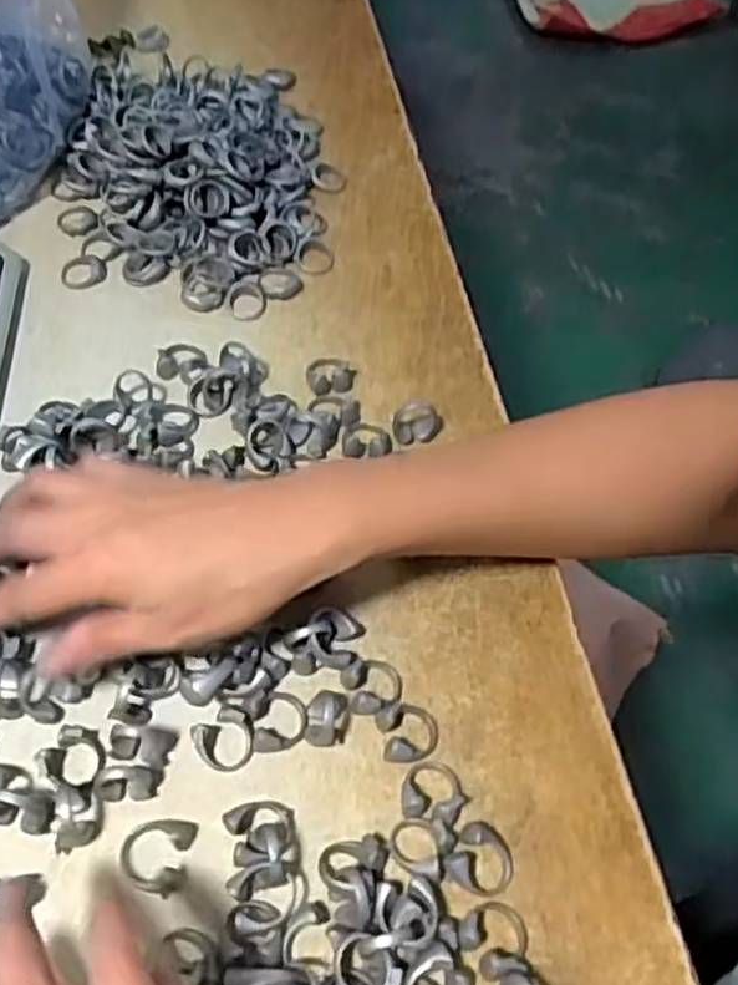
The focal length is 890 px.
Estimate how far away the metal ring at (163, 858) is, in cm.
33.5
